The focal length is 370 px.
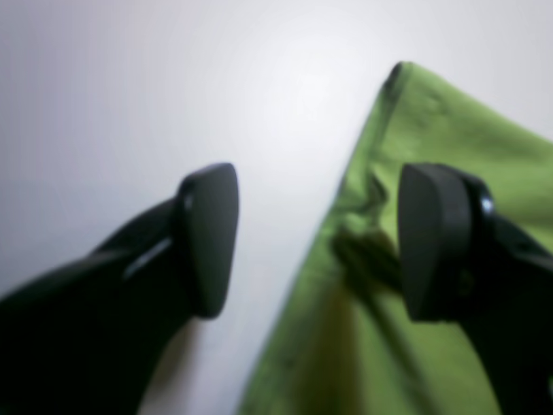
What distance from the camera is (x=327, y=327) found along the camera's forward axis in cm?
15.4

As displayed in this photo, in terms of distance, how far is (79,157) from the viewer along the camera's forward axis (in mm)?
174

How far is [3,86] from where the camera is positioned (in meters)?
0.181

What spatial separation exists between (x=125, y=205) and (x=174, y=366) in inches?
2.78

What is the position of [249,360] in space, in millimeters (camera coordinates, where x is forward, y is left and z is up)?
(154, 10, -63)

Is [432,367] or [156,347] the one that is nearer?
[156,347]

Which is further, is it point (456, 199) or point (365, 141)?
point (365, 141)

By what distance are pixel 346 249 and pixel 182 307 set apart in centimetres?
8.8

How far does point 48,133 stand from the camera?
0.176 metres

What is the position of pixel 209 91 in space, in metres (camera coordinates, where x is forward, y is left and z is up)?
(0.184, 0.032, 0.056)

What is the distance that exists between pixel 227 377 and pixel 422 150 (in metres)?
0.134

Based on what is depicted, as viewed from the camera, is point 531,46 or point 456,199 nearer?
point 456,199

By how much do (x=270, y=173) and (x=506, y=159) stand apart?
0.118 metres

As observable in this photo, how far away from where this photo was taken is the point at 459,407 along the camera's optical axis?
14.5 centimetres

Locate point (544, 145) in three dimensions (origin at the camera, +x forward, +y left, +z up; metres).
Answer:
(0.175, -0.138, 0.032)

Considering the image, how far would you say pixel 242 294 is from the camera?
161 mm

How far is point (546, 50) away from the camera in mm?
200

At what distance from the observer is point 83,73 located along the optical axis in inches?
7.25

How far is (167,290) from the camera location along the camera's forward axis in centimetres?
8.4

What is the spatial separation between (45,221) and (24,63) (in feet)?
0.252

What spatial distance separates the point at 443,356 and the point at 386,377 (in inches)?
1.05
